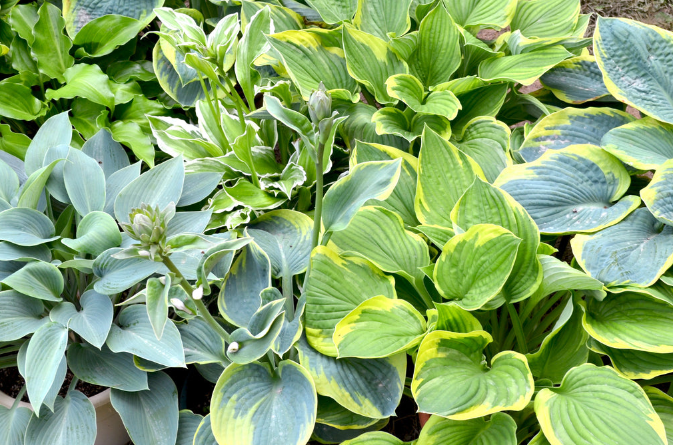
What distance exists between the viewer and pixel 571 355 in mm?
1414

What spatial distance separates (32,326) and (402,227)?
0.77m

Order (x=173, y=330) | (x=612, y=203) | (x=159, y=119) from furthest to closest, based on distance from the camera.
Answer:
(x=159, y=119), (x=612, y=203), (x=173, y=330)

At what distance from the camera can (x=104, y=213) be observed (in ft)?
5.02

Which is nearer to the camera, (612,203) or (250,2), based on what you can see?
(612,203)

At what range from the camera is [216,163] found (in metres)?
1.80

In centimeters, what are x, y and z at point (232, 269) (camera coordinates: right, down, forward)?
(-21, 10, 147)

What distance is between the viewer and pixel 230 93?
180 centimetres

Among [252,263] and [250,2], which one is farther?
[250,2]

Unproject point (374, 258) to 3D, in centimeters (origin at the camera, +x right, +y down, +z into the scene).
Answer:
(8, 8, 149)

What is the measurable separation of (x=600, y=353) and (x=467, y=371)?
11.4 inches

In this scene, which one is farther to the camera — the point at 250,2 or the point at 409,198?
the point at 250,2

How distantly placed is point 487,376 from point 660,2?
2.08 meters

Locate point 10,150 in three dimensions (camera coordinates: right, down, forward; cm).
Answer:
(-88, -19, 200)

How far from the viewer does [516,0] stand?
78.7 inches

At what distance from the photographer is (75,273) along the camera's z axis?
1634 millimetres

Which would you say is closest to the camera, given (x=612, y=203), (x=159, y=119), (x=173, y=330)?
(x=173, y=330)

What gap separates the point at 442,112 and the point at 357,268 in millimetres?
483

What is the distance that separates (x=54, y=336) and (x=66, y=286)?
23 cm

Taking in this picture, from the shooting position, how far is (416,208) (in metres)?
1.54

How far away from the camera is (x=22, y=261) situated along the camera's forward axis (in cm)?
157

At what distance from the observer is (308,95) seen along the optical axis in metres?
1.82

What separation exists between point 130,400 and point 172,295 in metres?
0.36
